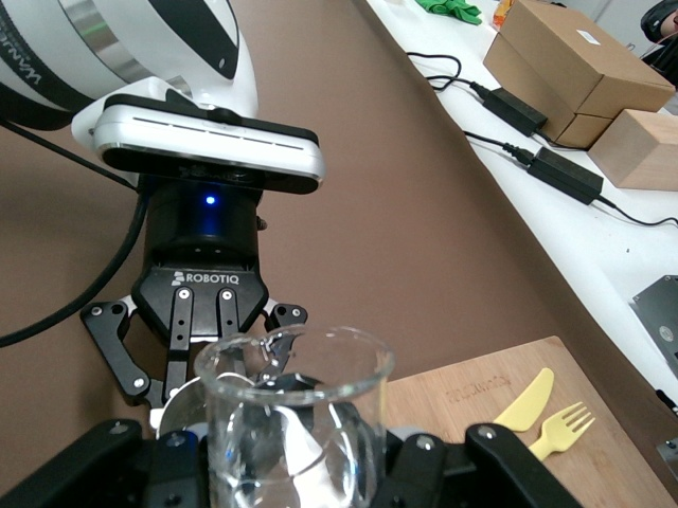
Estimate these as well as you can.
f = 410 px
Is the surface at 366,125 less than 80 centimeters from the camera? Yep.
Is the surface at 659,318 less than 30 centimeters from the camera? Nope.
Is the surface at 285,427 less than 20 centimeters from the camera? Yep.
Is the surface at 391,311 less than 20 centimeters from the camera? Nope.
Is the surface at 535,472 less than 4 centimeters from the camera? Nope.
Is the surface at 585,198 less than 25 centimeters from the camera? Nope.
